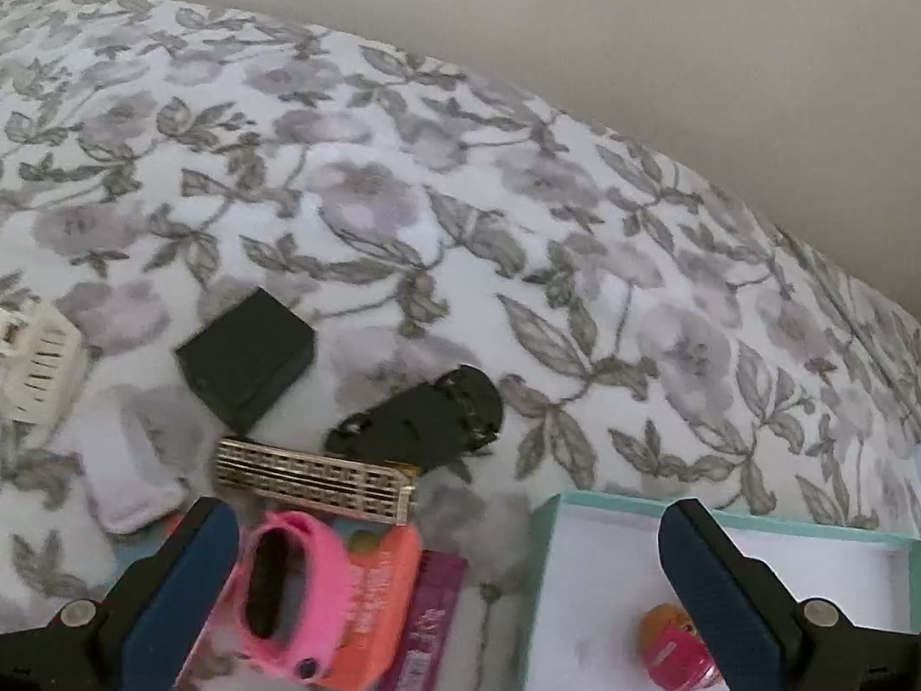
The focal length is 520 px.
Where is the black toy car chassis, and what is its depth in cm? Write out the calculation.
Pixel: (418, 424)
Opposite edges: (399, 392), (432, 470)
Span in pixels = sqrt((432 - 399)^2 + (470 - 392)^2) = 85 px
True span: about 3.4 cm
Depth = focal length * true span / span in pixels = 520 * 3.4 / 85 = 20.8 cm
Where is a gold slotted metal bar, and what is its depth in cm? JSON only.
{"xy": [317, 479], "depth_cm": 18.0}
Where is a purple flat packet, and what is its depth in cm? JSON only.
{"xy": [423, 644], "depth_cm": 17.5}
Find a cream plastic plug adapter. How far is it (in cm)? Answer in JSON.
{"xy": [28, 360], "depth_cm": 17.2}
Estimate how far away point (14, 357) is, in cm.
16.3
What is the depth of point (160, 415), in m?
0.21
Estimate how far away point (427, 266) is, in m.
0.28
